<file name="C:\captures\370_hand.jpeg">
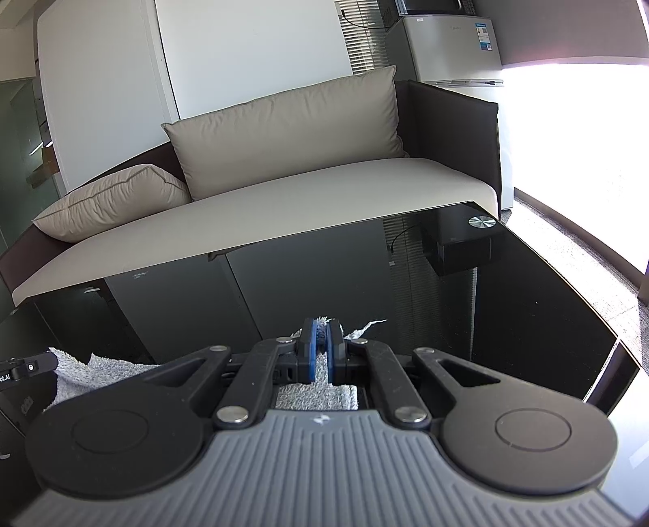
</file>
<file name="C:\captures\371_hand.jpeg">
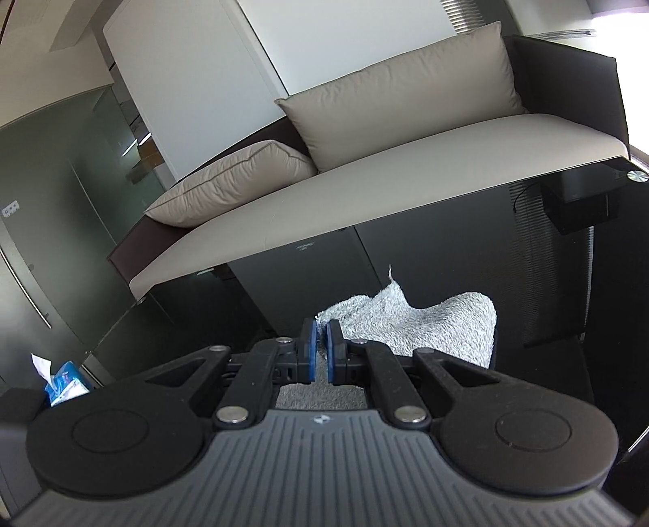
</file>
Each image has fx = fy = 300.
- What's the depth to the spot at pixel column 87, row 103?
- The distance from the camera to the spot at pixel column 87, row 103 is 2462 millimeters.
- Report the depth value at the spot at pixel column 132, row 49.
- Seen from the camera, the spot at pixel column 132, row 49 lies at a depth of 1402 millimeters.
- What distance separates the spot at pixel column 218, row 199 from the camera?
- The distance from the camera to the spot at pixel column 218, row 199 is 1365 millimeters.
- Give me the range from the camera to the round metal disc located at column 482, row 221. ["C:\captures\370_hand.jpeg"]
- The distance from the camera to the round metal disc located at column 482, row 221 is 368 millimeters.
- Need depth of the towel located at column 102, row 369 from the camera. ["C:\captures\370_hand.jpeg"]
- In camera coordinates, the towel located at column 102, row 369 has a depth of 252 millimeters.
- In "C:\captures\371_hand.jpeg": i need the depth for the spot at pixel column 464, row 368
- As far as I can tell, the spot at pixel column 464, row 368 is 75 millimeters from the camera.
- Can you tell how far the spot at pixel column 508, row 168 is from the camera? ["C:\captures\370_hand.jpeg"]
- Relative to the camera, the spot at pixel column 508, row 168 sits at a depth of 1278 millimeters.
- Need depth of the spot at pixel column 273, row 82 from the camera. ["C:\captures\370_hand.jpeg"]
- Along the camera's viewing axis, the spot at pixel column 273, row 82 is 1254 millimeters out.
